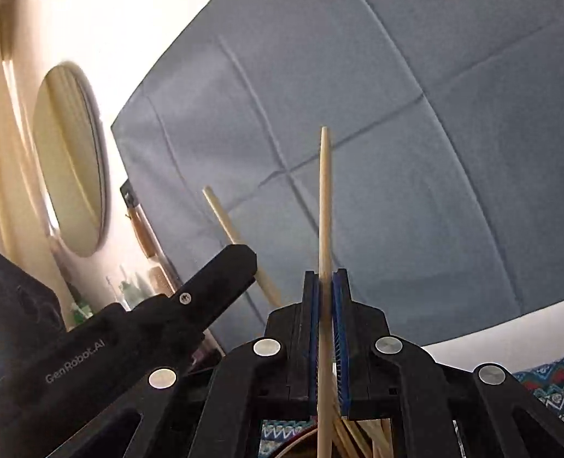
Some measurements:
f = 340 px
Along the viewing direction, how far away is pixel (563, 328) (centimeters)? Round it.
Its depth is about 30 centimeters.
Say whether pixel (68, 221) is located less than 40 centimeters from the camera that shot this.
No.
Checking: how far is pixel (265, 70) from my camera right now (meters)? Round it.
Its depth is about 0.42 meters.
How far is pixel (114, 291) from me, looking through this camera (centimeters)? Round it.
About 87 centimeters.
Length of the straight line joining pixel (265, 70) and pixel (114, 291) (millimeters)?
Close to 754 millimeters.
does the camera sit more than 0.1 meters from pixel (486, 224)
Yes.
